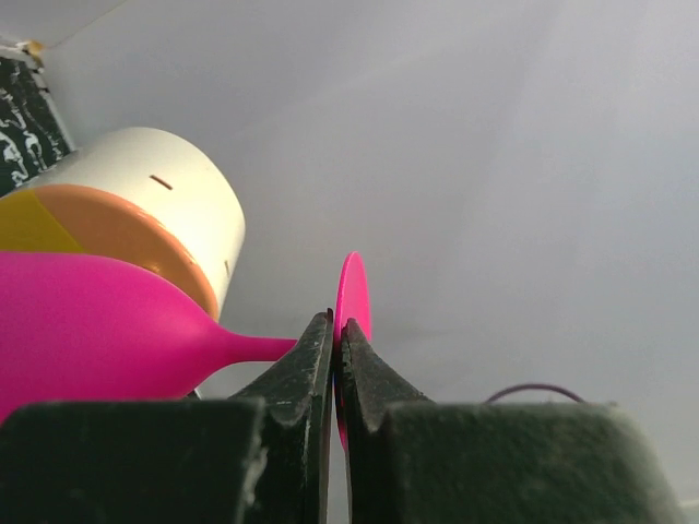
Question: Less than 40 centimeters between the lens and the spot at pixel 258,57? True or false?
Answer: False

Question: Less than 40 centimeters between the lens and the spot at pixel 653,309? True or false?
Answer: False

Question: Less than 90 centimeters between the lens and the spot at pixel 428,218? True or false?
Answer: True

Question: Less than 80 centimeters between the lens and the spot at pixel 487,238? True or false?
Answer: True

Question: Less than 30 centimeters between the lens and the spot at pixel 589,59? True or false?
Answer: False

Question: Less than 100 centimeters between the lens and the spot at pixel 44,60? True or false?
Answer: True

